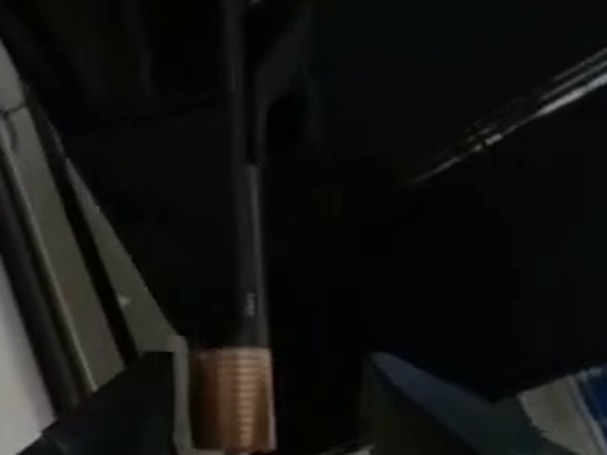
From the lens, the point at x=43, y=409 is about 13.8 inches away.
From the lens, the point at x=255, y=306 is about 4.1 inches away.
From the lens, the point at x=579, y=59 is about 47.5 inches away.
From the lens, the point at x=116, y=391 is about 3.3 inches away.
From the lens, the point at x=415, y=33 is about 50.6 inches away.
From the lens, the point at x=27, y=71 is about 3.9 inches away.
